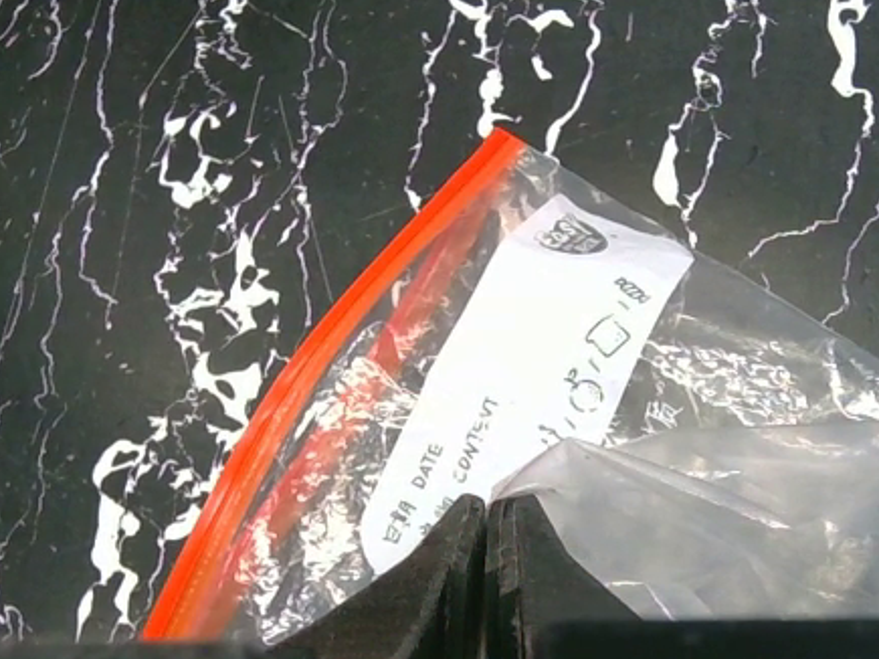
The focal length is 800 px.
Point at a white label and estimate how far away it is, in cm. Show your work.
Pixel: (534, 368)
Edges: (435, 360), (598, 442)
Size in the image = √((598 - 435)² + (442 - 360)²) = 182 px
Actual size ≈ 4.9 cm
Depth = focal length × actual size / size in the image = 800 × 4.9 / 182 = 21.5 cm
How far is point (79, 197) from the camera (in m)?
0.311
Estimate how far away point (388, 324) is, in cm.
22.8
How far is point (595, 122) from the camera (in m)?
0.288
